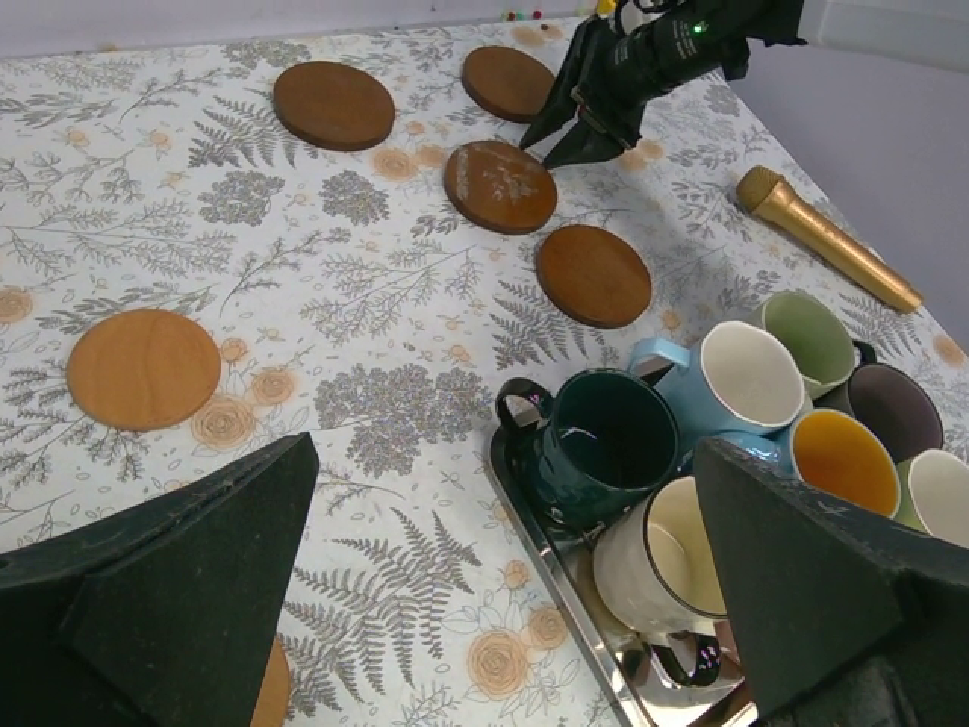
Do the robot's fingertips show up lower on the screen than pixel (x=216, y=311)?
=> yes
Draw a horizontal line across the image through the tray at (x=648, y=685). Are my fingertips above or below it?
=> above
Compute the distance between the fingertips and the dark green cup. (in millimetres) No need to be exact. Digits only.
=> 321
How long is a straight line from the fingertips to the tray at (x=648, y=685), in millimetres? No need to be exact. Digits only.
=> 347
